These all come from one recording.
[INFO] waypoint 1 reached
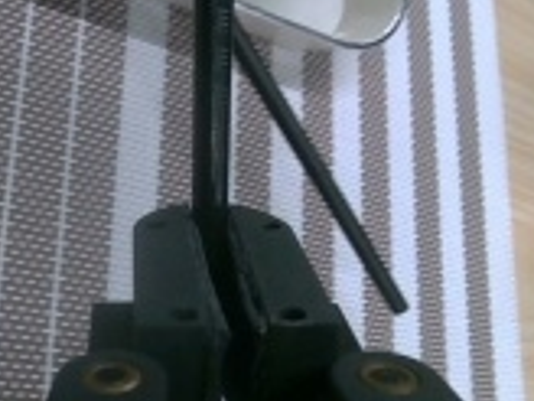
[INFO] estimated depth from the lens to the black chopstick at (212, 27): 3.8 in
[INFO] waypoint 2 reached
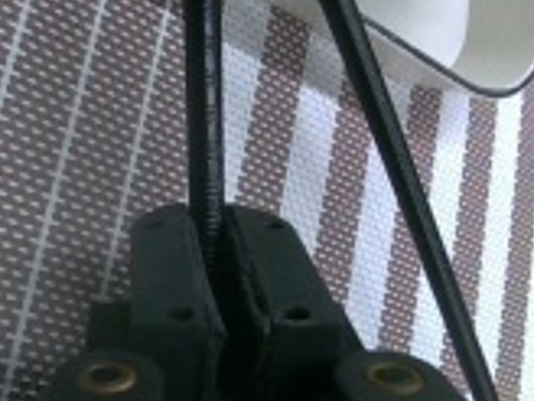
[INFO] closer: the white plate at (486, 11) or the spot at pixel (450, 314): the spot at pixel (450, 314)
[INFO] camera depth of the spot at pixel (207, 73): 3.8 in
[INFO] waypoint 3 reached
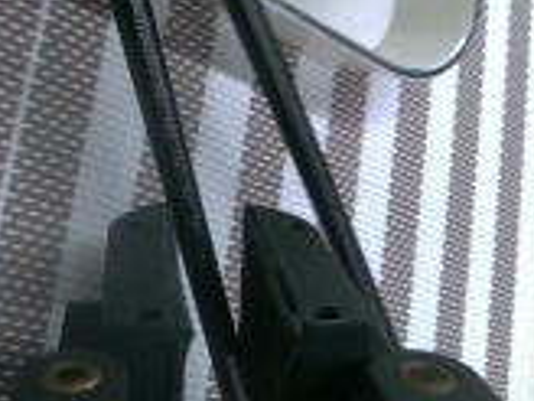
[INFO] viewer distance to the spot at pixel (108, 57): 4.8 in
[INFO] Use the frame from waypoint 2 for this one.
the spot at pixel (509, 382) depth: 7.6 in
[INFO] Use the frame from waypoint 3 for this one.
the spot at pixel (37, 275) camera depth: 4.2 in
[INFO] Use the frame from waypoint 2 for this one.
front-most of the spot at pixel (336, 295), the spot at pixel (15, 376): the spot at pixel (15, 376)
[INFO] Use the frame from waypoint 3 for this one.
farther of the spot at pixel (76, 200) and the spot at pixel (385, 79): the spot at pixel (385, 79)
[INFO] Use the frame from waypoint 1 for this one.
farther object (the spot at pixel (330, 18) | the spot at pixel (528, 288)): the spot at pixel (528, 288)
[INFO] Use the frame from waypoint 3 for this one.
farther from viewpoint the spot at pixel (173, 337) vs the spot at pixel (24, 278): the spot at pixel (24, 278)
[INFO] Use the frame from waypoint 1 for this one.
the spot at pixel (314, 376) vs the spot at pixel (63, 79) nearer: the spot at pixel (314, 376)
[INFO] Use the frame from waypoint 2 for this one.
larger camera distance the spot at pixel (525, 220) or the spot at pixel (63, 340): the spot at pixel (525, 220)
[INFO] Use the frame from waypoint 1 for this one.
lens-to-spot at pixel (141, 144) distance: 6.5 in
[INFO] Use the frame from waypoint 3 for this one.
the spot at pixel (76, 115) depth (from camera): 4.5 in
